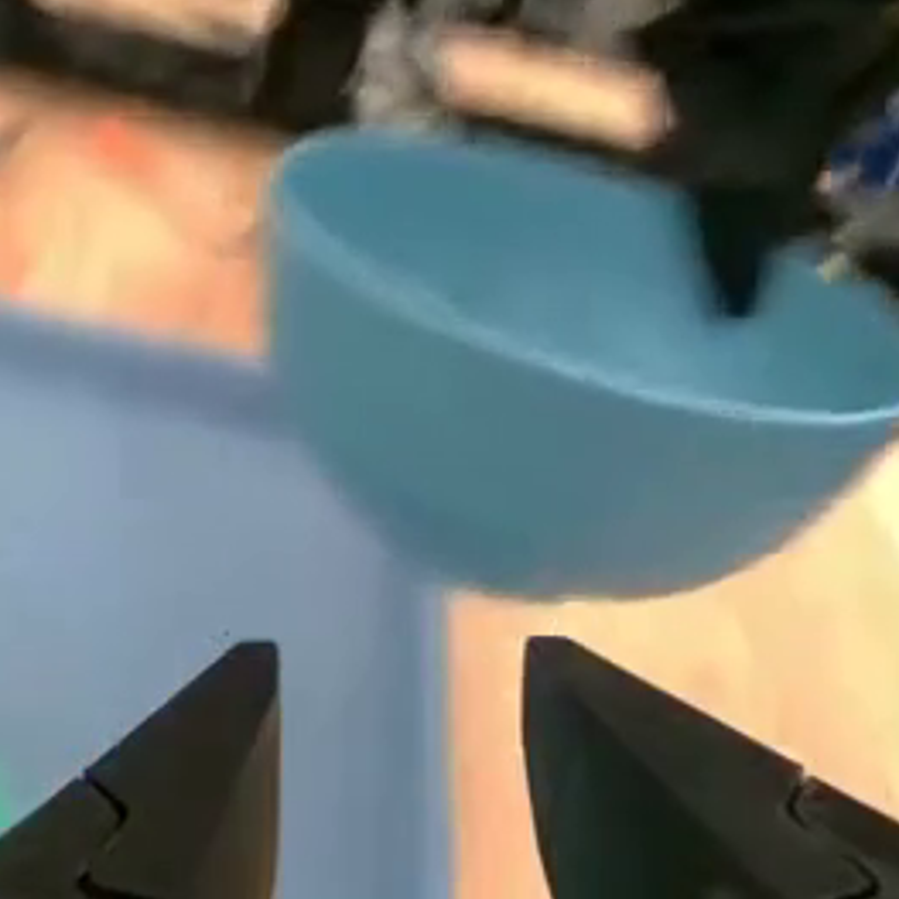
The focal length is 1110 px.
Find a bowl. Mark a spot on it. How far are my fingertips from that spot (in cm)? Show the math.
Where the fingertips would meet: pixel (396, 675), depth ≈ 10.9 cm
Bowl: pixel (582, 435), depth ≈ 19.3 cm
Ahead = object depth - fingertip depth = 19.3 - 10.9 = 8.4 cm
Right of the fingertips ≈ 4.1 cm
Down from the fingertips ≈ -2.7 cm
Distance = √(ahead² + right² + down²) = √(8.4² + 4.1² + (-2.7)²) = 9.7 cm
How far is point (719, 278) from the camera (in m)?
0.285
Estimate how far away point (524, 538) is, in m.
0.210
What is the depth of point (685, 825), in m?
0.070
